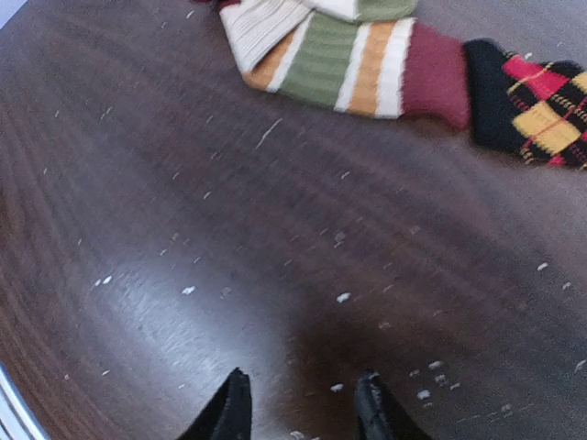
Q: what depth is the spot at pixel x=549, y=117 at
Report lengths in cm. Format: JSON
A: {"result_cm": 14.2}
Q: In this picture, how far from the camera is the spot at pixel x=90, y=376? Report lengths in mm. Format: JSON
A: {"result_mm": 130}
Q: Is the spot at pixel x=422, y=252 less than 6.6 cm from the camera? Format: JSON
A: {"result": false}
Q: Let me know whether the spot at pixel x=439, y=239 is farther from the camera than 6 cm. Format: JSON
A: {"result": true}
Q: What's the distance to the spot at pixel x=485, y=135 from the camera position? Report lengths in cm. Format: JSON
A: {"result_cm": 14.3}
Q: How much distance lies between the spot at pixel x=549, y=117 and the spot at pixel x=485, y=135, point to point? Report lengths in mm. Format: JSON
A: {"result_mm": 57}
